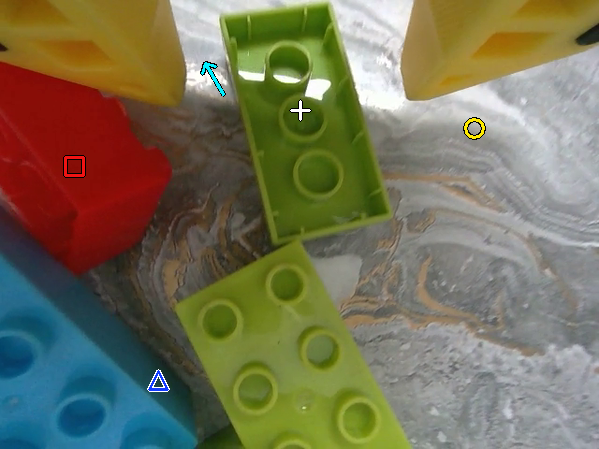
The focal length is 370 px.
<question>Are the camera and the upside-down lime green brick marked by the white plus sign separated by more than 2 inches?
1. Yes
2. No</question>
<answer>1.</answer>
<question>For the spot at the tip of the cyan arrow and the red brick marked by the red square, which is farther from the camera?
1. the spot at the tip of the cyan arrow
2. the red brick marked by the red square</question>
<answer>1.</answer>
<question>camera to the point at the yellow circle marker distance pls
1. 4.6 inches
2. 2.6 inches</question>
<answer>1.</answer>
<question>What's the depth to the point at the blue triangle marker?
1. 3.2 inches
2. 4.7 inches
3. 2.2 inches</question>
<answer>1.</answer>
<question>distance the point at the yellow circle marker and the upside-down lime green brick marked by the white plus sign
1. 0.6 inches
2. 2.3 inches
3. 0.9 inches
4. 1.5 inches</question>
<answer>2.</answer>
